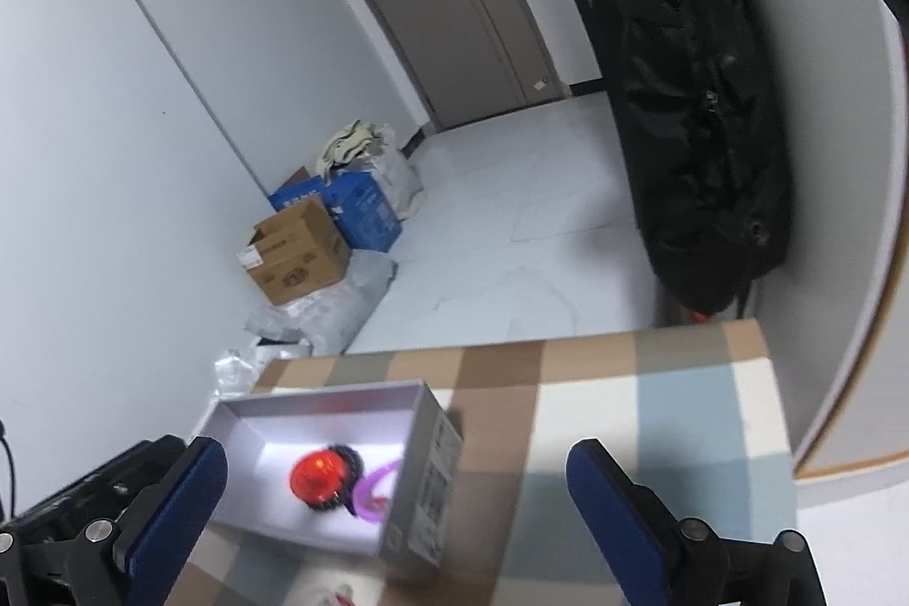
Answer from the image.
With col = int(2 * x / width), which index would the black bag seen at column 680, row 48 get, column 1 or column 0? column 1
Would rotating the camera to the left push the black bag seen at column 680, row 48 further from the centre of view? yes
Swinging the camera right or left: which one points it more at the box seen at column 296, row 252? left
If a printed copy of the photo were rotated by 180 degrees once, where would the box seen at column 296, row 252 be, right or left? right
